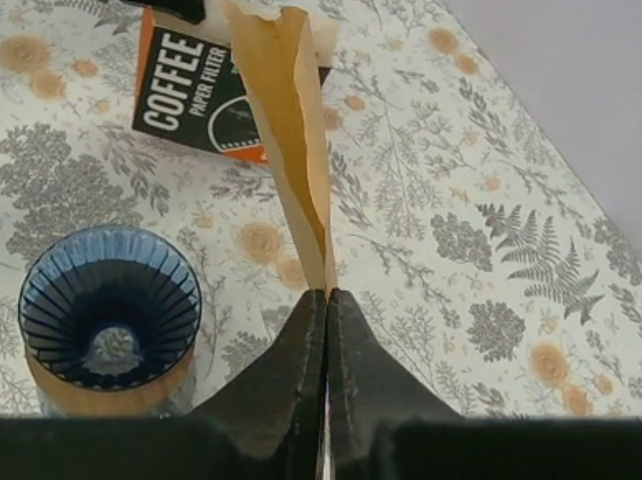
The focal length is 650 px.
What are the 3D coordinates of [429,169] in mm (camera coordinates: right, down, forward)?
(112, -73, 659)

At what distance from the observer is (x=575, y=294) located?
25.23 inches

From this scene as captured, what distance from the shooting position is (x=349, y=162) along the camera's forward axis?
63.5 cm

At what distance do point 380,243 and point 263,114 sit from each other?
0.45 metres

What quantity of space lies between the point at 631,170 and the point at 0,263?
1.950ft

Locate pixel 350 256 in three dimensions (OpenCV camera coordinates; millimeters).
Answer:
(27, 15, 589)

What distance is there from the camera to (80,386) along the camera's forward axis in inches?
13.06

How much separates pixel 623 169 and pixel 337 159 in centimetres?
30.0

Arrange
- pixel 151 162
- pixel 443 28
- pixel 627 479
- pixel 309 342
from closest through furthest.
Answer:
pixel 627 479 < pixel 309 342 < pixel 151 162 < pixel 443 28

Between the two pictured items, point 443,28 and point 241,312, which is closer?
point 241,312

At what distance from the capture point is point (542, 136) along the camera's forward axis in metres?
0.73

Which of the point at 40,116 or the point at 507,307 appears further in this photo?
the point at 507,307

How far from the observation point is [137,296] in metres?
0.40

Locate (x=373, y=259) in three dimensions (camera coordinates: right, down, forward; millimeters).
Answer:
(49, 18, 594)

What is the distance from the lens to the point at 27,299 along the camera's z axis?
1.132 ft

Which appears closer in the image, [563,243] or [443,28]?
[563,243]

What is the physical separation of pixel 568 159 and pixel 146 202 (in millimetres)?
461

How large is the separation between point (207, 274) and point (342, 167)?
0.576ft

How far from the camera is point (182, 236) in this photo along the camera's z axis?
552mm

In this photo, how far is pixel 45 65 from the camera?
59.0 centimetres

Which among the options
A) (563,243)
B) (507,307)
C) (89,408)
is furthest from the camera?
(563,243)

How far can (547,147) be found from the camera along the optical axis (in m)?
0.72

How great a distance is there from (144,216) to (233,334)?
127 mm
